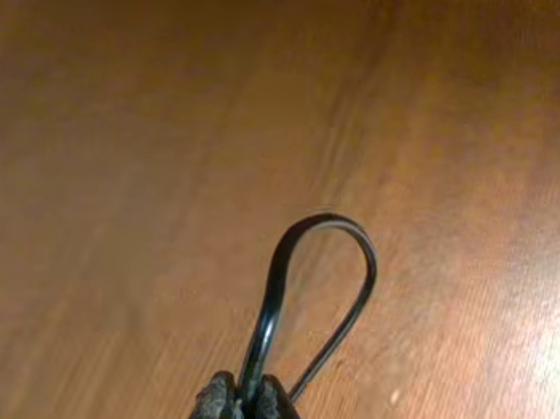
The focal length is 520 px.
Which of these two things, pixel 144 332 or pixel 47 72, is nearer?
pixel 144 332

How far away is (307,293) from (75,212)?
0.158 metres

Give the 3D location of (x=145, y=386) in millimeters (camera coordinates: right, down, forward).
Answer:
(-77, 101, 292)

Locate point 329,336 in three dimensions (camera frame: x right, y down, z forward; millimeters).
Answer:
(27, 72, 293)

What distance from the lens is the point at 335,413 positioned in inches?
11.04

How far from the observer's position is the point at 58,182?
1.111ft

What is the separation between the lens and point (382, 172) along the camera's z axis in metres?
0.322

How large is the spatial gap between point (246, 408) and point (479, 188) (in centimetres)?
26.5

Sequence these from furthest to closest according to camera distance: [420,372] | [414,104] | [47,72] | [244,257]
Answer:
[47,72] > [414,104] > [244,257] > [420,372]

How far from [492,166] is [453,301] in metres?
0.086

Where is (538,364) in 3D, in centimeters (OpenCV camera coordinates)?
(13.7, 8.2, 28.1)

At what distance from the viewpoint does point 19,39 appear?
0.380m

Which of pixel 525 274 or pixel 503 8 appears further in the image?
pixel 503 8

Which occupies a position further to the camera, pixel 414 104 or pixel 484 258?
pixel 414 104

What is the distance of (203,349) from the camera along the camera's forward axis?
29.6 centimetres

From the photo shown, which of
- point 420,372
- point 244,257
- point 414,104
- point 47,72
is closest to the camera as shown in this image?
point 420,372

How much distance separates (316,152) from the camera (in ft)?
1.084

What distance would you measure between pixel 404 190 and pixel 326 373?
0.117m

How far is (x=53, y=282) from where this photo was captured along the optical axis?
1.039 ft

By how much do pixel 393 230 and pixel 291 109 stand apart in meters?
0.103

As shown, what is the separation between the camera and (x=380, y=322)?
11.57 inches

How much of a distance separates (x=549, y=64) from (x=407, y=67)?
88mm

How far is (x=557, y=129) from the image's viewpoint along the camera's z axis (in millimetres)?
322
